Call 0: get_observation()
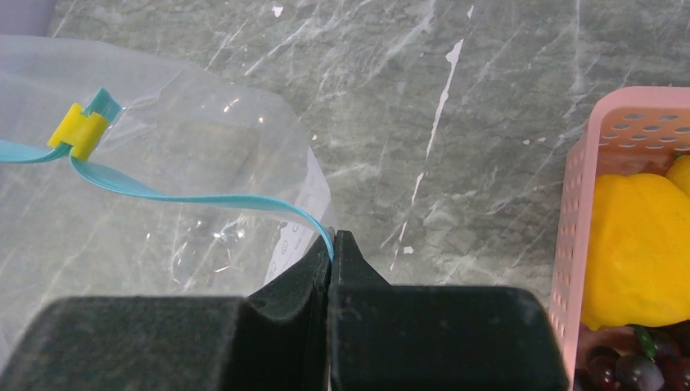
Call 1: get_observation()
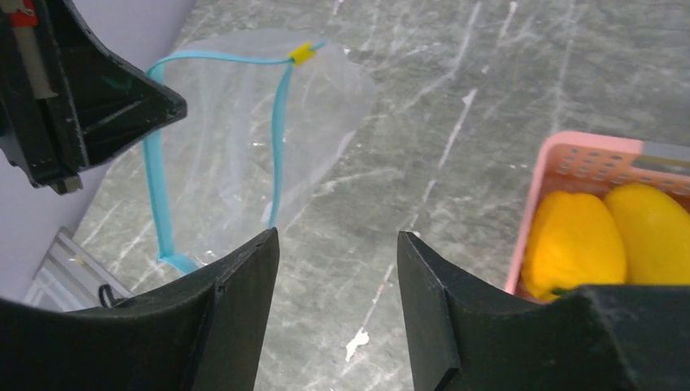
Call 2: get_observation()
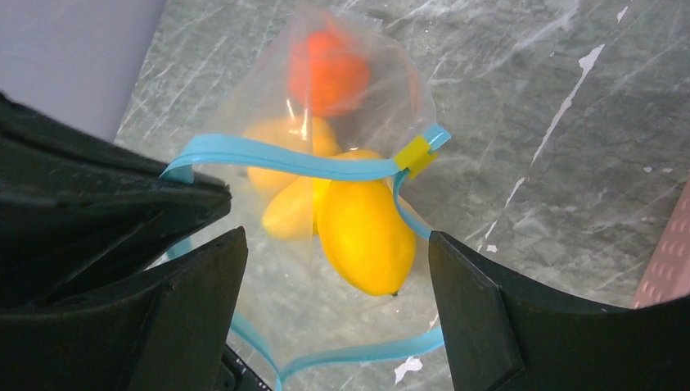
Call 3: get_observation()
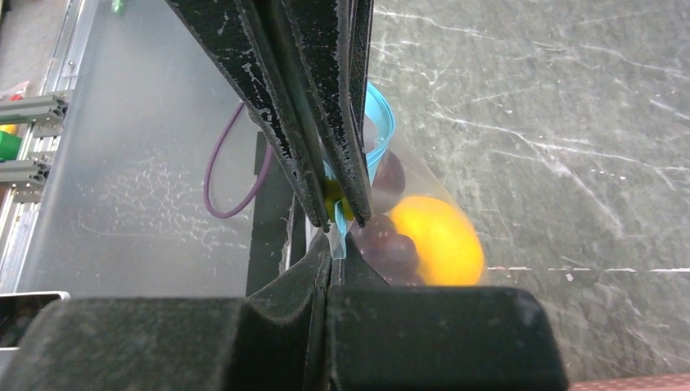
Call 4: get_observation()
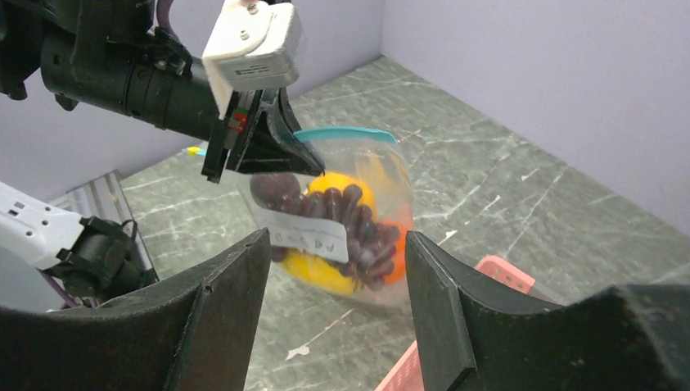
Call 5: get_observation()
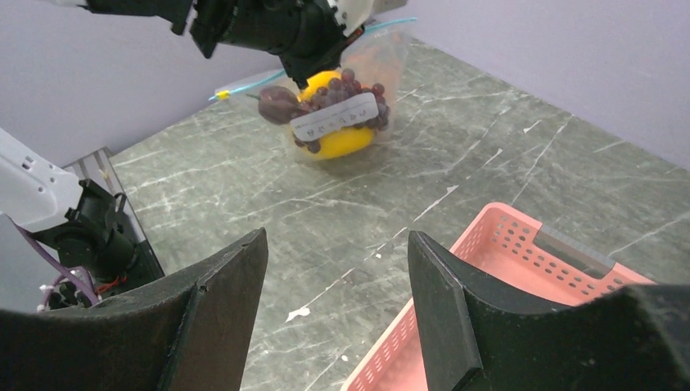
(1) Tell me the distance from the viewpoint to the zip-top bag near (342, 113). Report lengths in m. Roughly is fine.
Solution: 0.50 m
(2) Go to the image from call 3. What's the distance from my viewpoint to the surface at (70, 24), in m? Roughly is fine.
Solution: 0.70 m
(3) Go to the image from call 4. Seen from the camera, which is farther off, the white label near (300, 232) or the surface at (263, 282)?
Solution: the white label near (300, 232)
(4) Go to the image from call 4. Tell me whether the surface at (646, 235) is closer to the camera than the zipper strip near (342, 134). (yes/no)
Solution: no
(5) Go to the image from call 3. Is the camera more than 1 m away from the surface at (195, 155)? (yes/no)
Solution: no
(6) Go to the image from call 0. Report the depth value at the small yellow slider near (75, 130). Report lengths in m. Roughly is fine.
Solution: 0.10 m
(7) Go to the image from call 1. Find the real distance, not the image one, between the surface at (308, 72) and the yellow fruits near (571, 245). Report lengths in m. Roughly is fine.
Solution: 0.38 m
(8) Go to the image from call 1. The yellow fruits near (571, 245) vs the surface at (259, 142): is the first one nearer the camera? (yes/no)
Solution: yes
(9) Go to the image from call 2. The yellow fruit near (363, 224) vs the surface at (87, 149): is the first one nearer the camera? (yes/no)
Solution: no
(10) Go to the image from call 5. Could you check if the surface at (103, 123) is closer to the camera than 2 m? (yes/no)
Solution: yes
